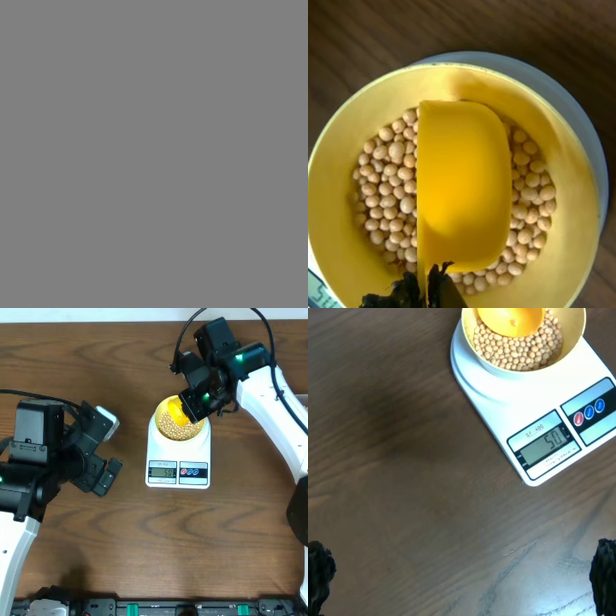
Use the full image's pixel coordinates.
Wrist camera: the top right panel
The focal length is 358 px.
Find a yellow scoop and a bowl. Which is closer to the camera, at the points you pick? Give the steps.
Yellow scoop: at (463, 187), depth ~ 11.5 cm
Bowl: at (340, 237), depth ~ 16.9 cm
Compare the depths: 11.5 < 16.9
Closer: yellow scoop
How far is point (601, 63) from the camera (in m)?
0.196
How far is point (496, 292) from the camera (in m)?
0.172
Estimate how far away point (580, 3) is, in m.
0.196
